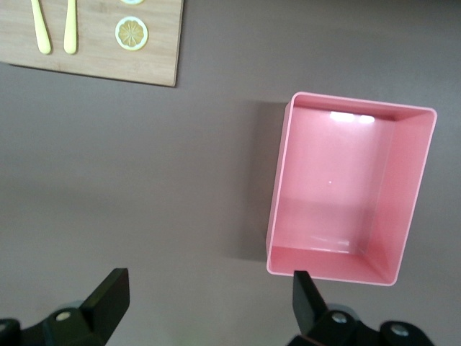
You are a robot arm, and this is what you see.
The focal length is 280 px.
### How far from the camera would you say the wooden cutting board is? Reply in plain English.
It's 0.516 metres away.

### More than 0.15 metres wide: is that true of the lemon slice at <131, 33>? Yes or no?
No.

